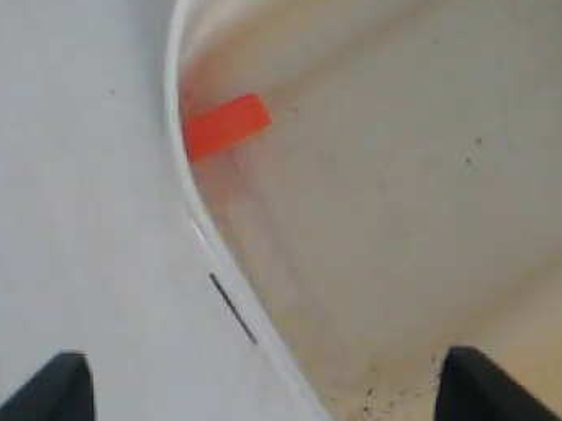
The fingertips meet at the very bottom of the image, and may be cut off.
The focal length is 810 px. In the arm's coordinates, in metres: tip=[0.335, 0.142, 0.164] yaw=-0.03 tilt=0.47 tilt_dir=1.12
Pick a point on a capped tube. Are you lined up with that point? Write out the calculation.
Capped tube: pixel (226, 126)
Spot straight below the gripper: (162, 314)
Error right in the image: about 0.019 m
Error up in the image: about 0.066 m
Image right, in the arm's axes = (cos(yaw), sin(yaw)) = (cos(-0.03), sin(-0.03)) = (1.000, -0.030)
Image up, in the arm's axes = (-sin(yaw), cos(yaw)) = (0.030, 1.000)
Move = error right * image right + error up * image up = 0.019 * (1.000, -0.030) + 0.066 * (0.030, 1.000) = (0.021, 0.065) m
New position = tip + move = (0.335, 0.142) + (0.021, 0.065) = (0.356, 0.207) m
Distance to move = sqrt(0.021^2 + 0.065^2) = 0.068 m
Lined up (within 0.02 m)? 0.068 >= 0.02, so no
